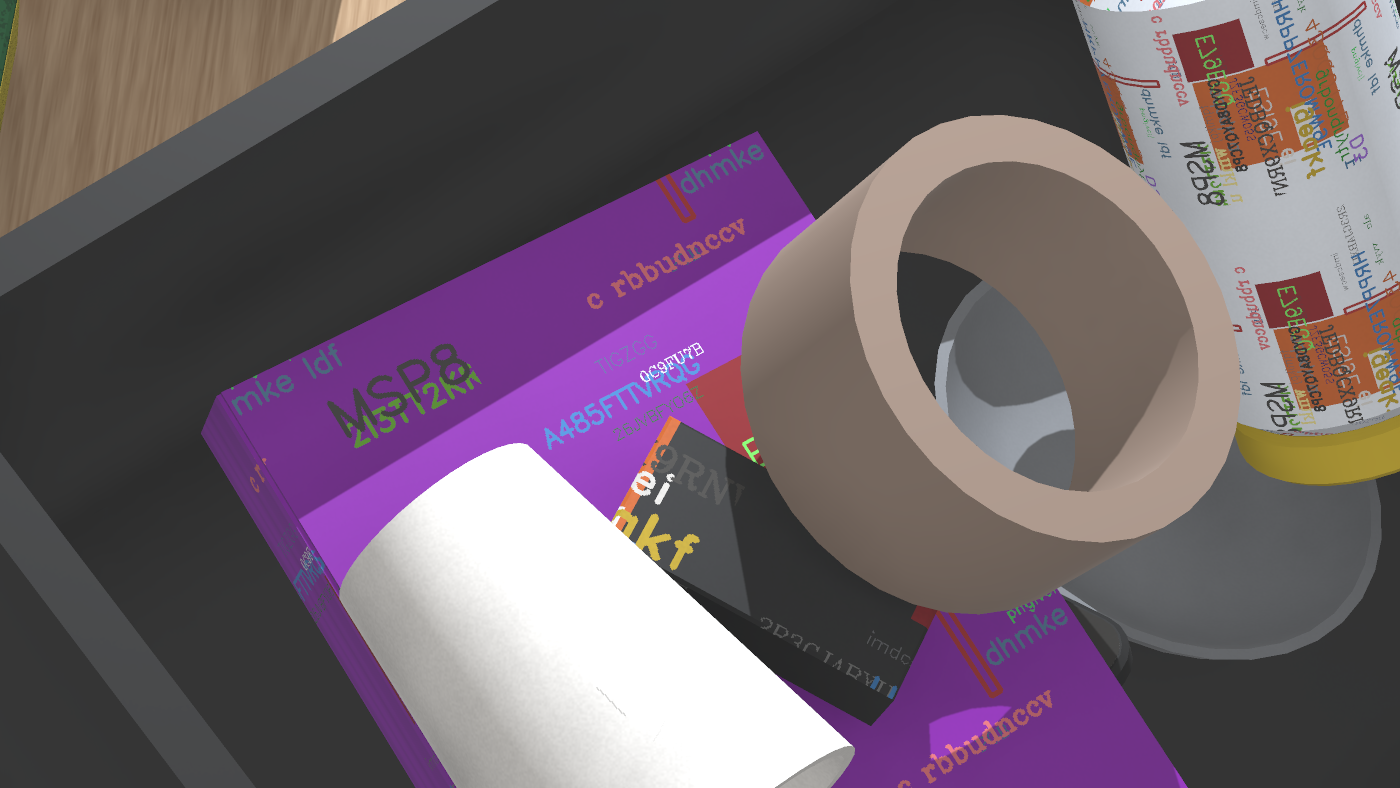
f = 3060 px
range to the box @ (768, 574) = 662 millimeters
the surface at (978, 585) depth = 652 millimeters
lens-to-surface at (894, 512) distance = 637 millimeters
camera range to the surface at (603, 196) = 829 millimeters
